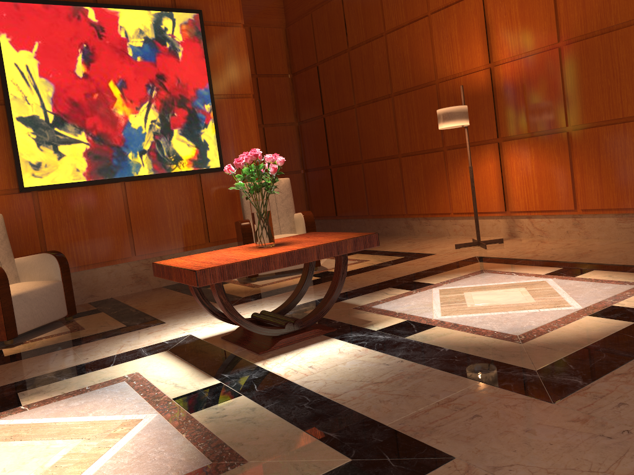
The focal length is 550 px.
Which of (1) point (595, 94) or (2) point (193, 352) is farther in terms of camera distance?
(1) point (595, 94)

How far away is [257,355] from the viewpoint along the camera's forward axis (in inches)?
116

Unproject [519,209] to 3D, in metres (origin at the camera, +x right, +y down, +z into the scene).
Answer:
(2.15, -0.06, 5.81)

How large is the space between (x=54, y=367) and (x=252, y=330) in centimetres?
124

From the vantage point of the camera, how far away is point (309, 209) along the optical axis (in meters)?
9.30

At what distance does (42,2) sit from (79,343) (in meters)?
3.25

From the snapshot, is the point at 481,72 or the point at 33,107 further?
the point at 481,72

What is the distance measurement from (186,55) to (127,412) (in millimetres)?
4294

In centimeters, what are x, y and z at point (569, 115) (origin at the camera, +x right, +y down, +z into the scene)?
(240, -95, 520)

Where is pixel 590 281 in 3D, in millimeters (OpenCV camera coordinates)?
(1815, 435, 3635)

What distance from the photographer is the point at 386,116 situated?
7.34 meters

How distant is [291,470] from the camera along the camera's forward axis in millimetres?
1726

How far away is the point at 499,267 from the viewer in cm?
446

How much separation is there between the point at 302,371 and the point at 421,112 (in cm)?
484

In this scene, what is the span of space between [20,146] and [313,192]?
491cm

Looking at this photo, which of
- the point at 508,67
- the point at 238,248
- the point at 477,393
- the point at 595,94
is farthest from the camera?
the point at 508,67

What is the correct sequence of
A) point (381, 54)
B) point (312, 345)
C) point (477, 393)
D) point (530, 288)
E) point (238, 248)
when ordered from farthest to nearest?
point (381, 54)
point (530, 288)
point (238, 248)
point (312, 345)
point (477, 393)

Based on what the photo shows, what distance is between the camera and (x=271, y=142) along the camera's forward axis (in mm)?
8899

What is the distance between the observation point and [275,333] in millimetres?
3073

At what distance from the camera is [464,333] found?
2876 millimetres

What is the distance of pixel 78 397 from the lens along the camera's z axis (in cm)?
266

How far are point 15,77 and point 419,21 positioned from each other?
4.42 m

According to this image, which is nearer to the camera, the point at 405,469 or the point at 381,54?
the point at 405,469
